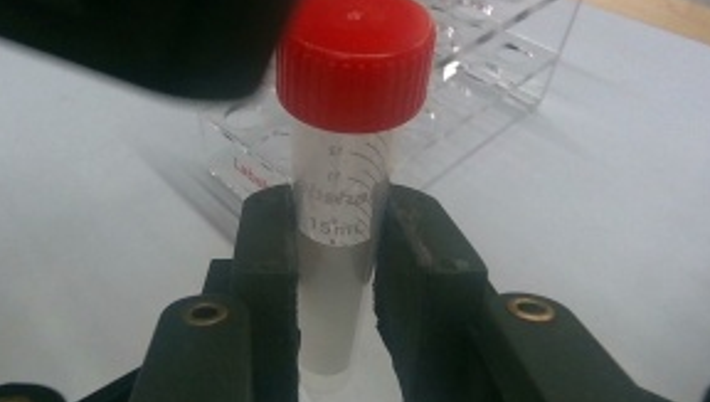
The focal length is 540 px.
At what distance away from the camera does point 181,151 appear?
0.255 meters

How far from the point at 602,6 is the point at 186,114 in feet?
1.041

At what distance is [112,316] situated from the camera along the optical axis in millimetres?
188

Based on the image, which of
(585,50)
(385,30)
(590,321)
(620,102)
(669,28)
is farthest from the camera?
(669,28)

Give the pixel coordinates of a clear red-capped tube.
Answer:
(343,149)

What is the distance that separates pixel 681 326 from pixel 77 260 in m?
0.231

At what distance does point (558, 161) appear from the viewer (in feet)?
0.866

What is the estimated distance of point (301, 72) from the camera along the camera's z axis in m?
0.066

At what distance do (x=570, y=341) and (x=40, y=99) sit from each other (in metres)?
0.296

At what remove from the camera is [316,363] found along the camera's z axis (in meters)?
0.112

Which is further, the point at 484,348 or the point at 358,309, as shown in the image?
the point at 358,309

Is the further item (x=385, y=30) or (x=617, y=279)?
(x=617, y=279)

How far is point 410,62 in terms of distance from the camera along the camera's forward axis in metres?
0.067

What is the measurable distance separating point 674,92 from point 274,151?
23.3 centimetres

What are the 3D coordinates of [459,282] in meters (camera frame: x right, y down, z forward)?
(0.015, 0.012, 0.079)

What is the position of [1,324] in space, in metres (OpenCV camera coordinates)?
(-0.132, 0.046, 0.183)

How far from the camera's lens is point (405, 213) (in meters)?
0.092

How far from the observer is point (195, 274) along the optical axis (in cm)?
20.4
